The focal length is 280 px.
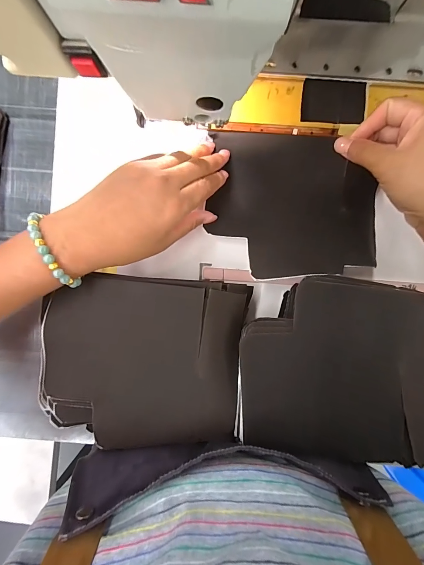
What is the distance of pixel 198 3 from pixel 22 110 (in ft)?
0.921

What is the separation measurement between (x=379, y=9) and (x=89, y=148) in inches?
13.07

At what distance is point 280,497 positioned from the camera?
207mm

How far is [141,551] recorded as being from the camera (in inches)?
7.35

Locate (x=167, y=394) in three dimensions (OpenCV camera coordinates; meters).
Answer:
(-0.039, 0.098, 0.245)

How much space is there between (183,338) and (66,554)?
0.157 metres

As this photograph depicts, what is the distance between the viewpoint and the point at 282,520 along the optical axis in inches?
8.01

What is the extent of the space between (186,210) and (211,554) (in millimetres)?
246

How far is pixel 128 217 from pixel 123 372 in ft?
0.441

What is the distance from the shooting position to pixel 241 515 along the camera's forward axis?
0.683 feet

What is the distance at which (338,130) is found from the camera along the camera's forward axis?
0.283m

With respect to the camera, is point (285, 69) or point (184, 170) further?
point (285, 69)

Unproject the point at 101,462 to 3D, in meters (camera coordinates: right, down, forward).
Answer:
(-0.095, 0.154, 0.239)

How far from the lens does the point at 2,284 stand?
203 millimetres

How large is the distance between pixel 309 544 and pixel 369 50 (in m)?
0.420

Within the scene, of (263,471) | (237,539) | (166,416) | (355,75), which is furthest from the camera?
(355,75)

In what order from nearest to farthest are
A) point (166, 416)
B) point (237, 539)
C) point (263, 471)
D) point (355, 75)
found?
point (237, 539), point (263, 471), point (166, 416), point (355, 75)

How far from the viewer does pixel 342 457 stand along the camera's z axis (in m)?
0.249

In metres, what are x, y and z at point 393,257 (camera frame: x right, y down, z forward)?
(0.189, -0.026, 0.291)

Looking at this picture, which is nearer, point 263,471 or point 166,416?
point 263,471

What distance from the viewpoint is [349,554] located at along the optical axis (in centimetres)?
18.5

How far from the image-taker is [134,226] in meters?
0.216

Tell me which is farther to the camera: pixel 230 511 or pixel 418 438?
pixel 418 438
